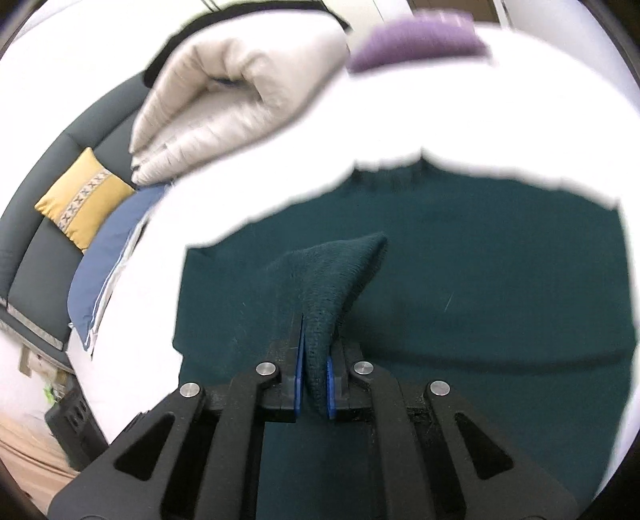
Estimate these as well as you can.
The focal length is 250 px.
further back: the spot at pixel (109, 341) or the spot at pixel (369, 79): The spot at pixel (369, 79).
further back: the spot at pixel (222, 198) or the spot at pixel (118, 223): The spot at pixel (118, 223).
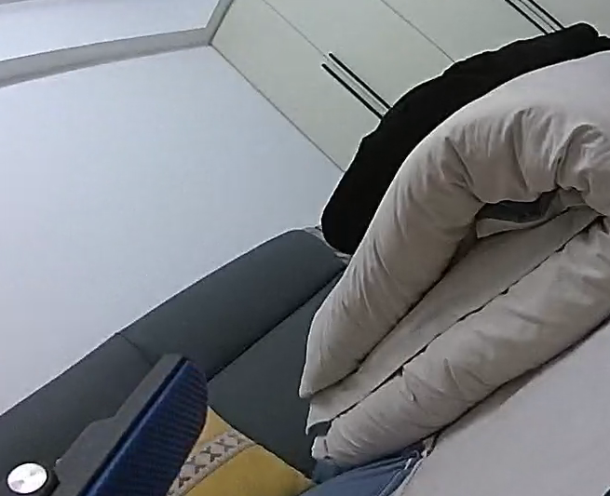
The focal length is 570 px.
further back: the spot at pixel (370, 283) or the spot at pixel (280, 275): The spot at pixel (280, 275).
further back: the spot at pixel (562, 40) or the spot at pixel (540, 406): The spot at pixel (562, 40).
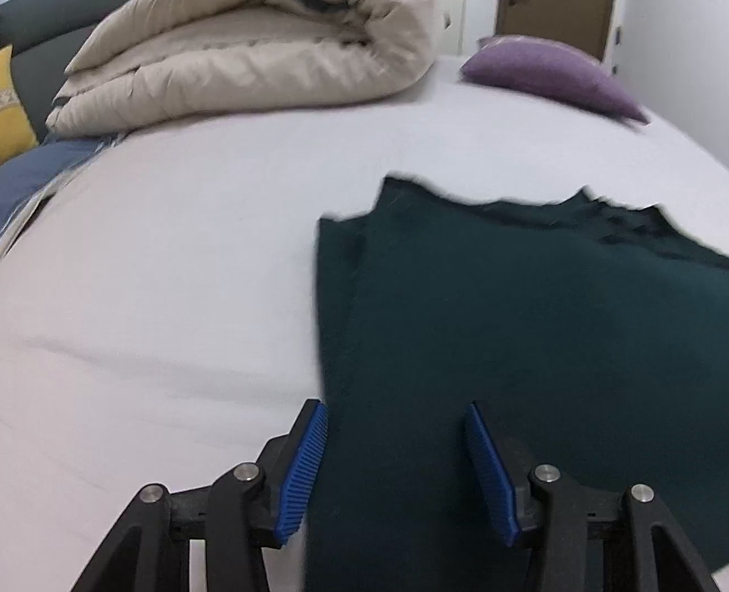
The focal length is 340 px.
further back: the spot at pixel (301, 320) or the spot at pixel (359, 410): The spot at pixel (301, 320).
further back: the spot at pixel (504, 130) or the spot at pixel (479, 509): The spot at pixel (504, 130).
